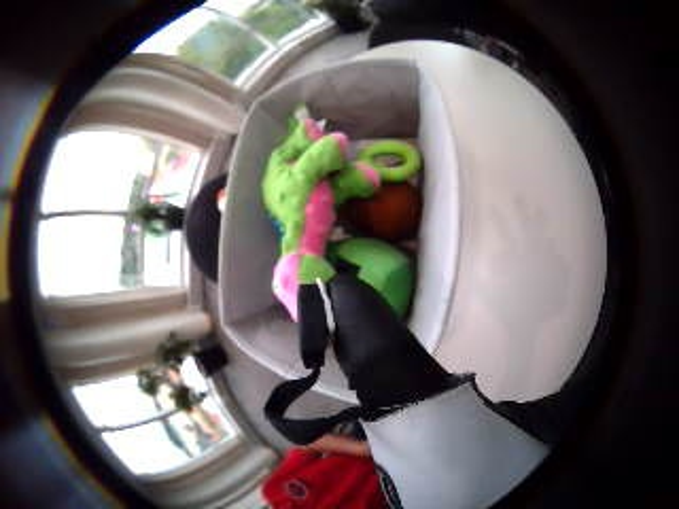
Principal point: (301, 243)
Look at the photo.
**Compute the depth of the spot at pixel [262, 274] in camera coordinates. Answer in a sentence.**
The spot at pixel [262, 274] appears at a camera distance of 9.3 in.

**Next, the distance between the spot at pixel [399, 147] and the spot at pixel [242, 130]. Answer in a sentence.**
Taking depth into account, the spot at pixel [399, 147] and the spot at pixel [242, 130] are 8.5 in apart.

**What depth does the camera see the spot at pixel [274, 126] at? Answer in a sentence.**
In this image, the depth of the spot at pixel [274, 126] is roughly 9.4 in.

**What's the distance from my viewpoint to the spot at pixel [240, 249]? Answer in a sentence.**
The range from the camera to the spot at pixel [240, 249] is 8.4 in.

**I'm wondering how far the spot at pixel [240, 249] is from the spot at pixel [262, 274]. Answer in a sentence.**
The segment joining the spot at pixel [262, 274] and the spot at pixel [240, 249] has a length of 2.0 in.

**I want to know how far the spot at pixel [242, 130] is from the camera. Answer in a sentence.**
Looking through the camera, the spot at pixel [242, 130] is about 8.1 in away.

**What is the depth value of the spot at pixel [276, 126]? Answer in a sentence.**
The distance from the camera to the spot at pixel [276, 126] comes out to 9.5 in.

